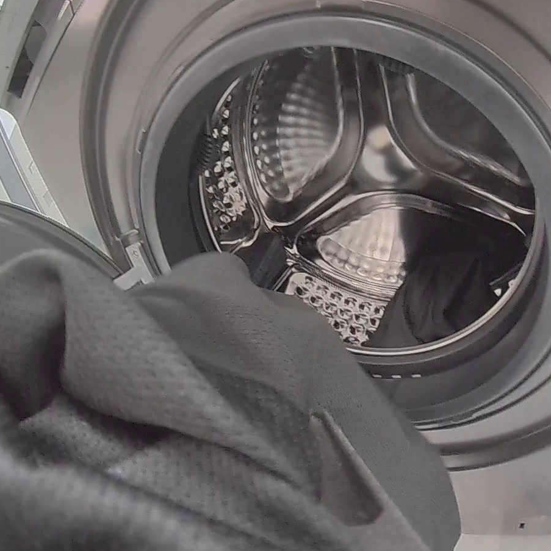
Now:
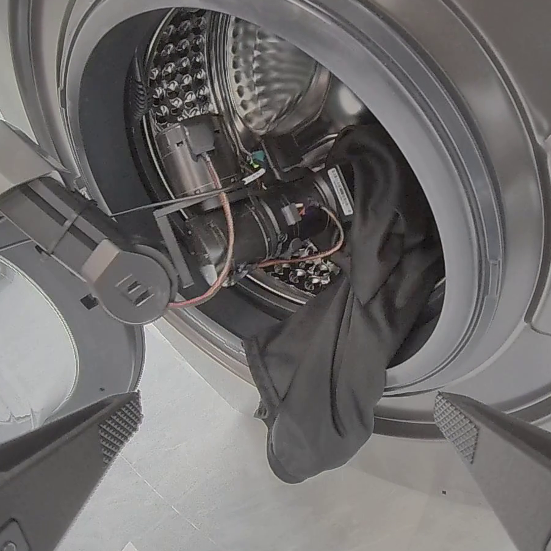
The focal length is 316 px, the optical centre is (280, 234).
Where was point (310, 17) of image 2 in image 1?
[447, 56]
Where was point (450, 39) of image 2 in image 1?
[540, 70]
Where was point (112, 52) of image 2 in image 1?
[206, 99]
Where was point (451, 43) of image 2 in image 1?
[542, 72]
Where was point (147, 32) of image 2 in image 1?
[227, 87]
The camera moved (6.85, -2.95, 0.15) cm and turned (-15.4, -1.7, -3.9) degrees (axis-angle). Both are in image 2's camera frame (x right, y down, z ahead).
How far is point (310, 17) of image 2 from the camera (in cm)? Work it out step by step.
Match in image 1: (447, 56)
Lens distortion: too large to triangulate
Estimated depth ≈ 8.4 cm
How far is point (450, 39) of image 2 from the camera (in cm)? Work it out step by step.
Match in image 1: (540, 70)
Lens distortion: too large to triangulate
Estimated depth ≈ 7.3 cm
